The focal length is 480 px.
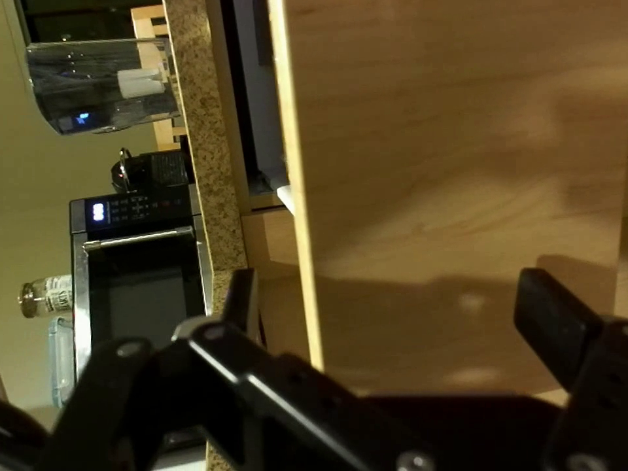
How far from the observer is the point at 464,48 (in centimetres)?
15.1

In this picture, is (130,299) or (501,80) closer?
(501,80)

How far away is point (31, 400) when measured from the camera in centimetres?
189.4

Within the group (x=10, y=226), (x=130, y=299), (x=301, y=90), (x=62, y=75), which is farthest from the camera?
(x=10, y=226)

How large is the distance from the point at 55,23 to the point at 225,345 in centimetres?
519.7

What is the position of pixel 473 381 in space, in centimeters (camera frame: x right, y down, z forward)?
(6.2, 5.7, 18.9)

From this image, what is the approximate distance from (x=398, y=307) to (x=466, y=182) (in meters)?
0.050

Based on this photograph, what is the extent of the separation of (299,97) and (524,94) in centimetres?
7.4

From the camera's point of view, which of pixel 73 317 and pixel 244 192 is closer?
pixel 244 192

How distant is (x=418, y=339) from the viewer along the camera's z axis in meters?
0.179

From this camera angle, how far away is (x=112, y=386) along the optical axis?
94mm

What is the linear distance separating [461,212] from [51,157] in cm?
516.7

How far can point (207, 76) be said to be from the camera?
475 millimetres

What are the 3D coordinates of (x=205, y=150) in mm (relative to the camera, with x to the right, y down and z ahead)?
(-113, -88, 493)

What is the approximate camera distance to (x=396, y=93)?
15.1 cm

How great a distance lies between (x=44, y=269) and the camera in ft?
11.009

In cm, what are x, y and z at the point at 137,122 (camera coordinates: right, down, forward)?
(-35.1, -22.4, 94.2)

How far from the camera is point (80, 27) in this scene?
437.1 cm

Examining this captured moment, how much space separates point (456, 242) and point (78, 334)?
2.850ft

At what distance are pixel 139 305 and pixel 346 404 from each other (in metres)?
0.901

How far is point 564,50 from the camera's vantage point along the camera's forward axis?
0.513 feet

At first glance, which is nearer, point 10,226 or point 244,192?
point 244,192

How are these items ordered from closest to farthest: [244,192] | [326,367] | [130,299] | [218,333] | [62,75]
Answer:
[218,333], [326,367], [244,192], [62,75], [130,299]
